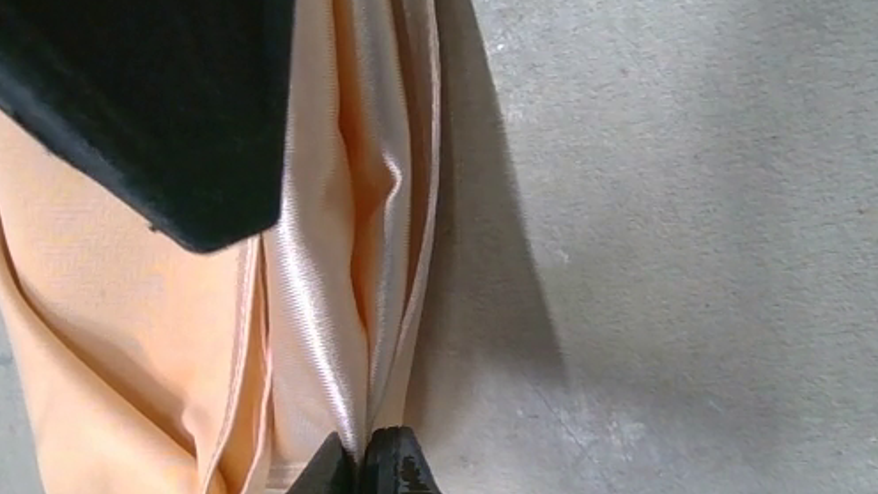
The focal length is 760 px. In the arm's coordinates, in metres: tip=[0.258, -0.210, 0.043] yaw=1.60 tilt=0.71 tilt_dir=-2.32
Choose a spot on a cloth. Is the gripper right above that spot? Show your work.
Cloth: at (202, 362)
Going straight down, the gripper lands at: (452, 386)
Error right in the image ≈ -0.065 m
Error up in the image ≈ -0.005 m, ignoring height (the point only appears above the landing spot because of the viewpoint)
Image right, in the arm's axes = (cos(yaw), sin(yaw)) = (cos(1.60), sin(1.60)) = (-0.029, 1.000)
Image up, in the arm's axes = (-sin(yaw), cos(yaw)) = (-1.000, -0.029)
Move = error right × image right + error up × image up = -0.065 × (-0.029, 1.000) + (-0.005) × (-1.000, -0.029) = (0.007, -0.065) m
Goal = tip + move = (0.258, -0.210) + (0.007, -0.065) = (0.265, -0.275) m
Length of the move = √(0.007² + (-0.065)²) = 0.065 m
Lined up (within 0.02 m)? 0.065 ≥ 0.02, so no
